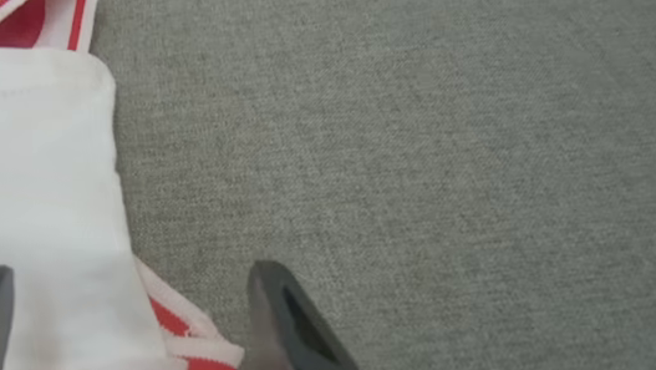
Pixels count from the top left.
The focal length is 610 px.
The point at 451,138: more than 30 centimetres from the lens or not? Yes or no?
no
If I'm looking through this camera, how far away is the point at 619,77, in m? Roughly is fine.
0.21 metres, roughly.
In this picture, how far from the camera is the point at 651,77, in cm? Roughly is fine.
Around 21 centimetres.
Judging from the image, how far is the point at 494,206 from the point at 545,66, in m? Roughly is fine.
Around 0.06 metres, point to point.
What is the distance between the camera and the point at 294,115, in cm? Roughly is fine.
Around 18 centimetres.
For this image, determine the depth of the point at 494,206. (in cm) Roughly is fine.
The depth is 17 centimetres.
